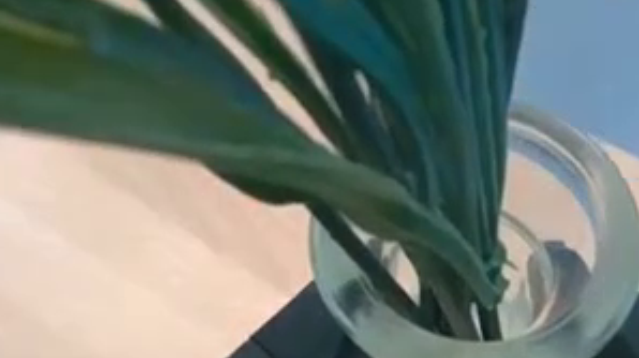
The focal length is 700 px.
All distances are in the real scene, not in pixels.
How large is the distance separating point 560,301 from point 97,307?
0.19 meters

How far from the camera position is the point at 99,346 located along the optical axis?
23.9 cm

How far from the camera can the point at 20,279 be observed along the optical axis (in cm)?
25.3

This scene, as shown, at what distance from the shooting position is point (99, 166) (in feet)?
0.91

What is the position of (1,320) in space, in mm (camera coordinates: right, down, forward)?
(-106, 48, 246)

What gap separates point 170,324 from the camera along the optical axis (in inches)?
9.53

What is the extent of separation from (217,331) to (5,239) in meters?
0.09

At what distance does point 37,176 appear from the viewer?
0.899 ft

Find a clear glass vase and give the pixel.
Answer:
(470, 346)

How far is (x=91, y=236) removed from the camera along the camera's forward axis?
26.1 cm

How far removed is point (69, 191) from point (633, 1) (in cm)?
143.2

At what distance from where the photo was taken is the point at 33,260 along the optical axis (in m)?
0.26

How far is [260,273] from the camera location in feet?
0.82

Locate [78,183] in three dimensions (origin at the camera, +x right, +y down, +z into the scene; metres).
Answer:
(-0.090, 0.001, 0.272)

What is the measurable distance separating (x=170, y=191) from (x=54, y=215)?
4.2 cm
